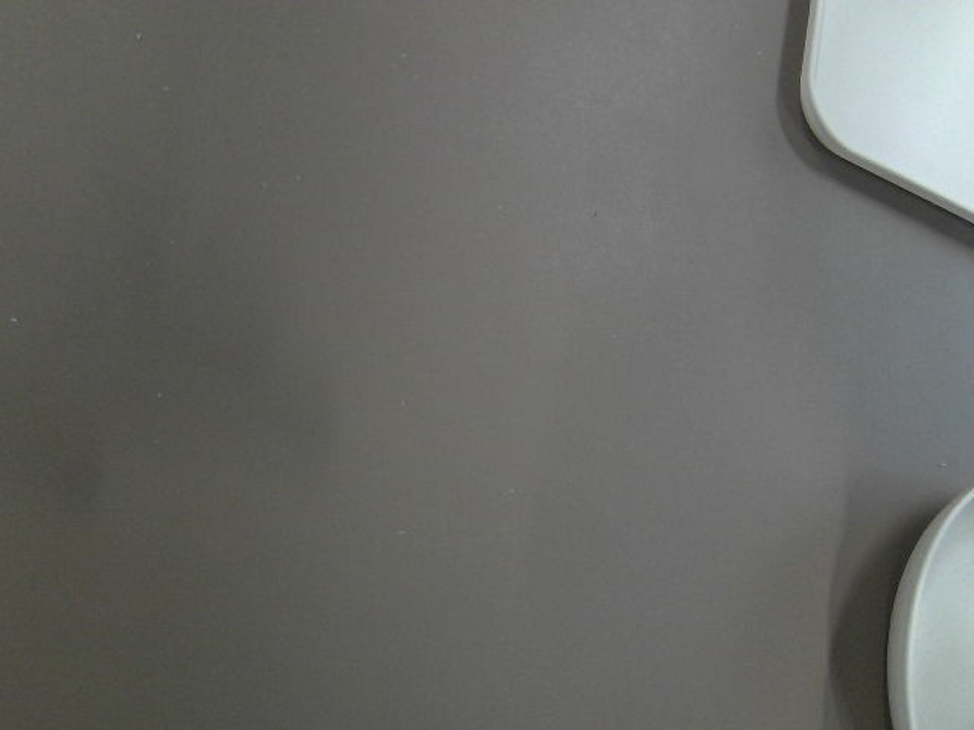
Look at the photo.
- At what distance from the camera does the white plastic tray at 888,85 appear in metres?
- Approximately 0.387 metres.
